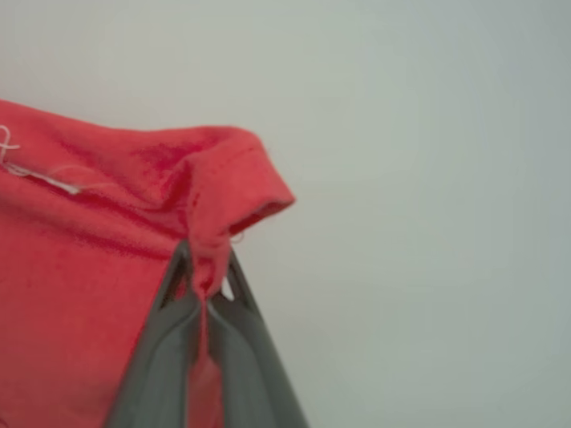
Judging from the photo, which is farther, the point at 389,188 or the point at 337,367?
the point at 337,367

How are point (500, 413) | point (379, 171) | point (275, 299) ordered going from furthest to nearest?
point (500, 413) → point (275, 299) → point (379, 171)

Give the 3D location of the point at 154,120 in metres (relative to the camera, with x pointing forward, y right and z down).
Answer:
(0.222, -0.076, -0.056)

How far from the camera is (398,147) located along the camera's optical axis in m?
0.240

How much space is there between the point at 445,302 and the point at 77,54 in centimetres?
28.0

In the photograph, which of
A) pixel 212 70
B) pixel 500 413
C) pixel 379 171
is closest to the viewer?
pixel 212 70

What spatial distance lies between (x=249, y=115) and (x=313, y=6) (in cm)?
6.2

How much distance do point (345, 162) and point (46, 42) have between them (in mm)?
183

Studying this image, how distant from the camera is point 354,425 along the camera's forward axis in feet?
1.114

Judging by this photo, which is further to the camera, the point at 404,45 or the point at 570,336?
the point at 570,336

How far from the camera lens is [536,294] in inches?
11.36

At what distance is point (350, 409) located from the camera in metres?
0.331

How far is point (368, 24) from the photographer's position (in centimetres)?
21.2

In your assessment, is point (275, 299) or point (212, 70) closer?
point (212, 70)

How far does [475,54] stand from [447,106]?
2.7 centimetres

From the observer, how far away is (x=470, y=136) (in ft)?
0.790

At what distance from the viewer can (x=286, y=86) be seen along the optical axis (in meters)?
0.221

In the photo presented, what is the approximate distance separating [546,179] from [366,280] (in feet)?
0.377

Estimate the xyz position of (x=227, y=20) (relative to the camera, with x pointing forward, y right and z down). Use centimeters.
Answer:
(20.5, -3.0, -10.1)

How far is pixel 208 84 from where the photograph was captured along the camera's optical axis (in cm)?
21.6

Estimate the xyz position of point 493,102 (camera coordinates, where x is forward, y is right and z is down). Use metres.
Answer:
(0.233, 0.108, -0.059)

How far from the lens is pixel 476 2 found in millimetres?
213

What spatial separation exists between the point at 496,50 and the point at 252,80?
12.3cm
